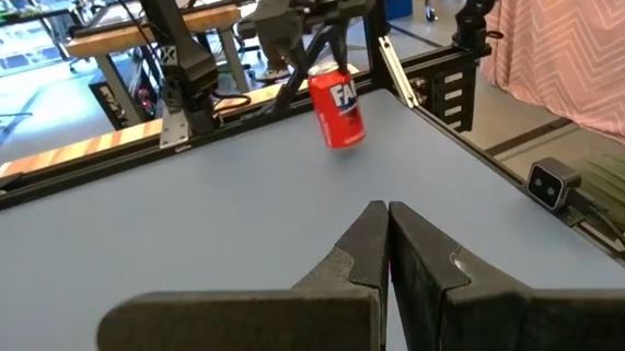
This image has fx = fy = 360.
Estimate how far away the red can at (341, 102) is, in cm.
53.2
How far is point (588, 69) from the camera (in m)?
2.189
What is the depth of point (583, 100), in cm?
228.2
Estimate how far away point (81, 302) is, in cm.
39.2
